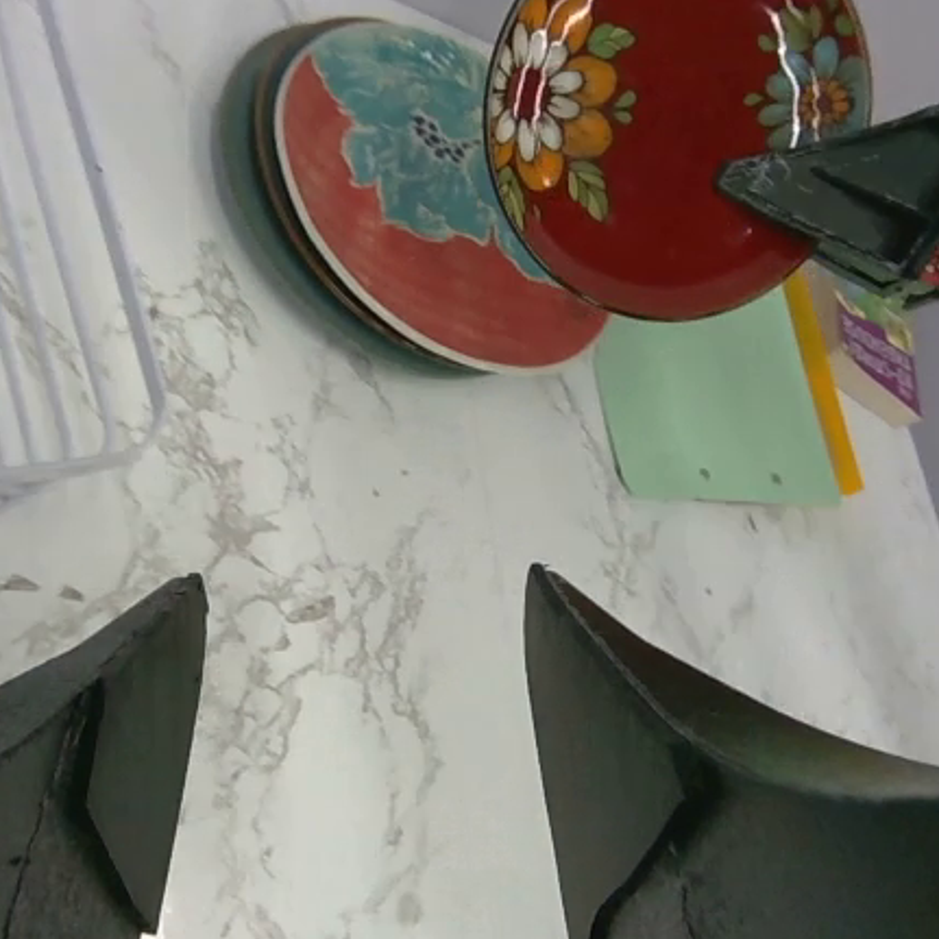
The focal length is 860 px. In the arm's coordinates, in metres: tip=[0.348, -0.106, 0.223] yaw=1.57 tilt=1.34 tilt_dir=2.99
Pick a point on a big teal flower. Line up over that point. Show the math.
Big teal flower: at (822, 94)
Spot straight below the gripper: (64, 735)
Gap right in the image ≈ 0.214 m
Gap up in the image ≈ 0.240 m
Image right, in the arm's axes = (cos(yaw), sin(yaw)) = (cos(1.57), sin(1.57)) = (0.001, 1.000)
Image up, in the arm's axes = (-sin(yaw), cos(yaw)) = (-1.000, 0.001)
Move = gap right · image right + gap up · image up = 0.214 · (0.001, 1.000) + 0.240 · (-1.000, 0.001) = (-0.240, 0.214) m
New position = tip + move = (0.348, -0.106) + (-0.240, 0.214) = (0.108, 0.108) m
Distance to move = √((-0.240)² + 0.214²) = 0.322 m
Already lined up (within 0.02 m)? 0.322 ≥ 0.02, so no
